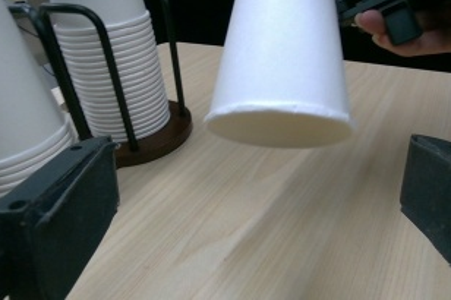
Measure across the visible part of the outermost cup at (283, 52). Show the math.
Physical span ≈ 6.0 cm
Edges: (226, 38), (343, 67)
Apparent span = sqrt((343 - 226)^2 + (67 - 38)^2) = 121 px
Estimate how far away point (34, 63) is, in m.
0.198
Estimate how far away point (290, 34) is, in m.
0.145
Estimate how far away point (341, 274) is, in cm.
17.0
